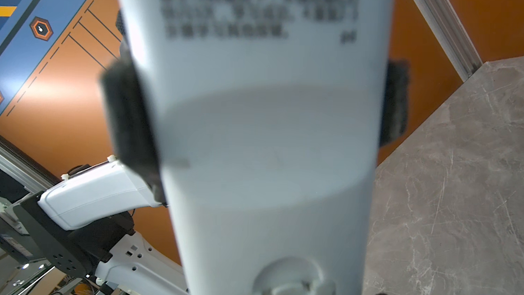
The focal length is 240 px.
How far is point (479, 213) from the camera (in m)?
0.35
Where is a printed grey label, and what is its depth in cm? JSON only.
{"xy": [211, 13], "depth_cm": 3.6}
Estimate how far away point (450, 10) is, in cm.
60.0
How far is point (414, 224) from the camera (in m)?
0.42
